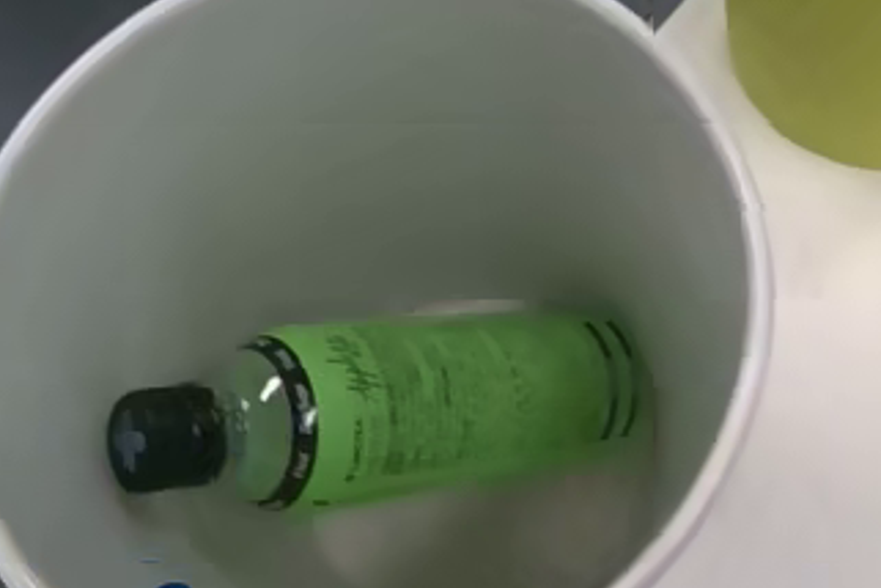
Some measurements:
Input: How far is the bottle from where the picture was taken?
1) 65.9 cm
2) 36.4 cm
Output: 2
Input: Set the gripper width for the bottle: how wide is it?
1) 6.3 cm
2) 3.0 cm
Output: 1
Input: Give the 3D distance separating the bottle at (407, 413) and the gray bin at (692, 163).
1) 13.6 cm
2) 28.6 cm
Output: 1
